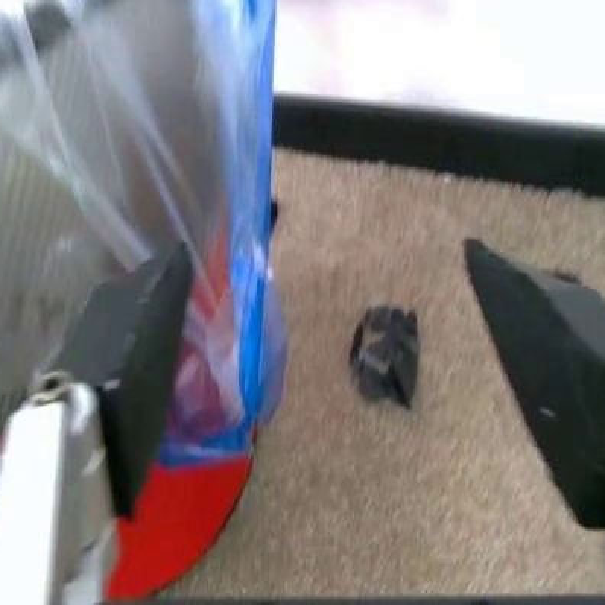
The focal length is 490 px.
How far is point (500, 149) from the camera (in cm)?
44.2
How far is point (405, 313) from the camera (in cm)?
37.8
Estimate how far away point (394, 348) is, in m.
0.369
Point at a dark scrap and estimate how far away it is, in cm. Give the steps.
Location: (386, 351)
Opposite edges: (350, 353), (418, 357)
Size in pixels = sqrt((418 - 350)^2 + (357 - 353)^2) = 68 px
Real size: about 5.1 cm
Depth = focal length * real size / size in pixels = 490 * 5.1 / 68 = 36.8 cm
